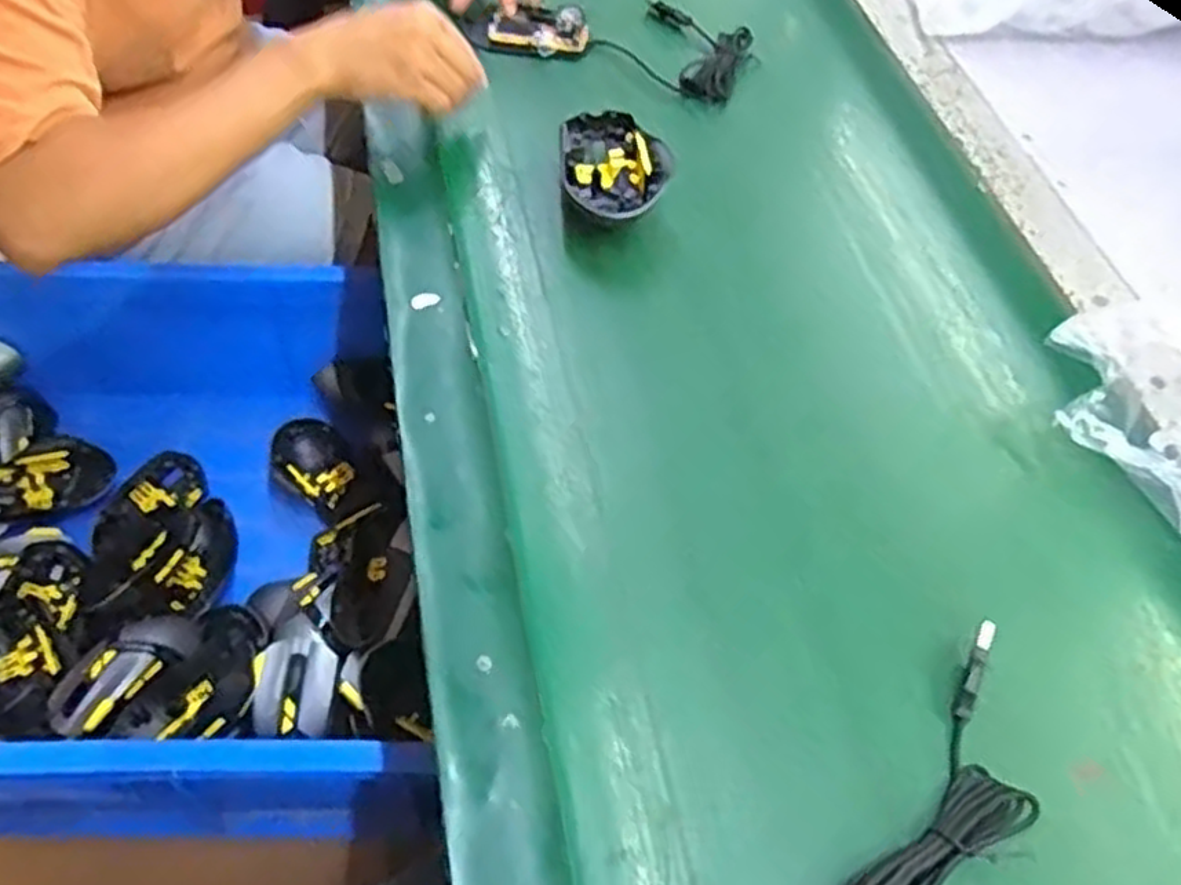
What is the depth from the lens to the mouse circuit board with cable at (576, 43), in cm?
78.4
